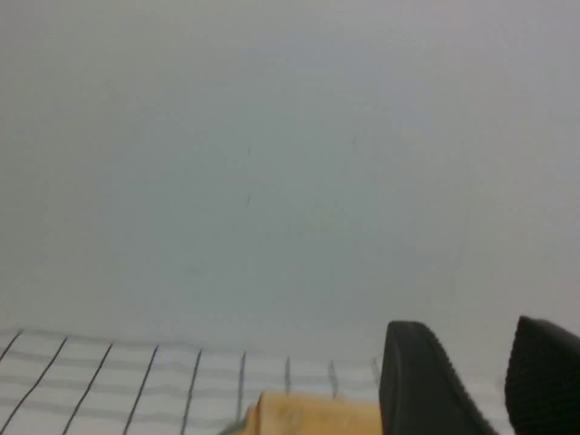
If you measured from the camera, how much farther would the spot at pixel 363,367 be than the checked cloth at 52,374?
9.0 centimeters

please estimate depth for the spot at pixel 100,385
49.7 centimeters

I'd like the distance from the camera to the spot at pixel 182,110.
53.1 centimeters

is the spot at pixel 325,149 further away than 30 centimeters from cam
yes

